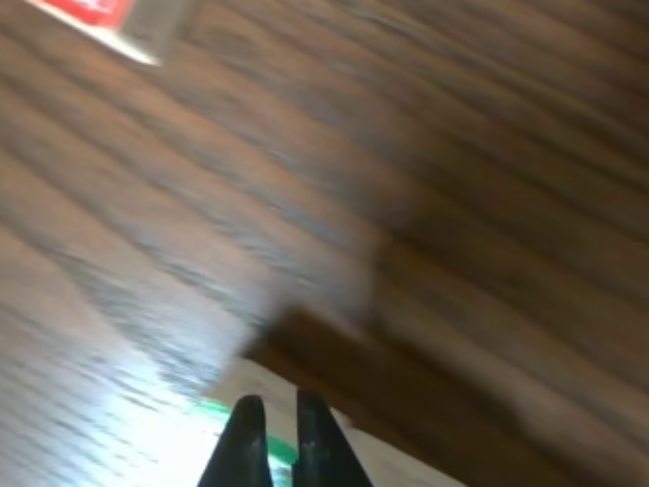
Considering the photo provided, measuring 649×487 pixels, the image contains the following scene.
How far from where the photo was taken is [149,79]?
0.464 feet

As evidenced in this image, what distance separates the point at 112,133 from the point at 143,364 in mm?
54

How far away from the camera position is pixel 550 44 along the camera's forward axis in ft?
0.445

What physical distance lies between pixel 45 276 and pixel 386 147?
0.085 metres

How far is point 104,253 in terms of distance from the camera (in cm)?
14.5

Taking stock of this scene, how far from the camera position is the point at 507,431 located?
14.1cm

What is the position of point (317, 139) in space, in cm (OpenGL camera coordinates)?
(-0.2, 2.3, -14.0)

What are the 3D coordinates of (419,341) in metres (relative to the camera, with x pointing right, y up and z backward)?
(0.020, -0.021, -0.141)

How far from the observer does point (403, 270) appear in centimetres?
14.1

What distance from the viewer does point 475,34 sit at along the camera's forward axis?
0.136 m

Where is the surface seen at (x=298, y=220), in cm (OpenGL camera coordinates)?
(-0.6, 0.5, -14.1)

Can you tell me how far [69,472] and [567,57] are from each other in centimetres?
14.6

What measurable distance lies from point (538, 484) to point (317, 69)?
0.331 ft

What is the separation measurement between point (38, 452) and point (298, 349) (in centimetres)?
6.9

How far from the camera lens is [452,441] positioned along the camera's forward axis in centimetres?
14.2

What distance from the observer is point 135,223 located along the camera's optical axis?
14.4 cm

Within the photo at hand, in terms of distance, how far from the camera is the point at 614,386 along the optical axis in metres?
0.139
